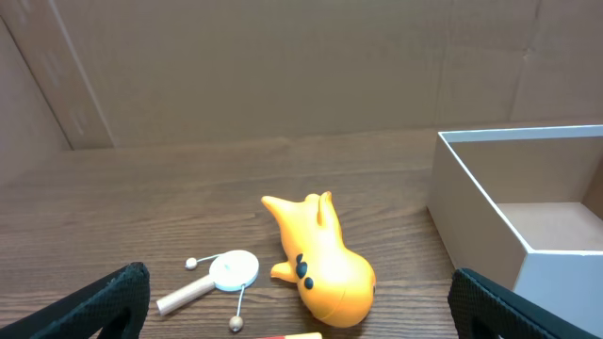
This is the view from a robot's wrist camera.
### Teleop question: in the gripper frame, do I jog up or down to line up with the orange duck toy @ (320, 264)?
down

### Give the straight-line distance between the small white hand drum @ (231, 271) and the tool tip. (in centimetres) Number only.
23.5

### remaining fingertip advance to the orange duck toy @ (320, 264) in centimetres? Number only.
11.6

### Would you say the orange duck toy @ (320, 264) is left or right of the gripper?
right

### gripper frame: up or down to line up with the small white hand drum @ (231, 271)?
down

